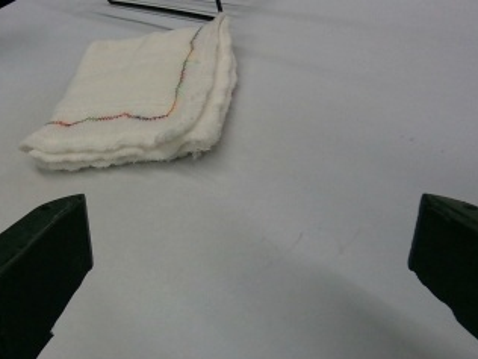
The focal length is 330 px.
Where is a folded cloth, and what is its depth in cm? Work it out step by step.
Location: (139, 94)
Opposite edges: (38, 129), (236, 73)
Size in pixels = sqrt((236 - 38)^2 + (129 - 73)^2) = 206 px
Real size: about 14.6 cm
Distance from the camera = focal length * real size / size in pixels = 330 * 14.6 / 206 = 23.4 cm
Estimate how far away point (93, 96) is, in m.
0.243
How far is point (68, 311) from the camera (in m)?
0.154
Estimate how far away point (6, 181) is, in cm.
23.0
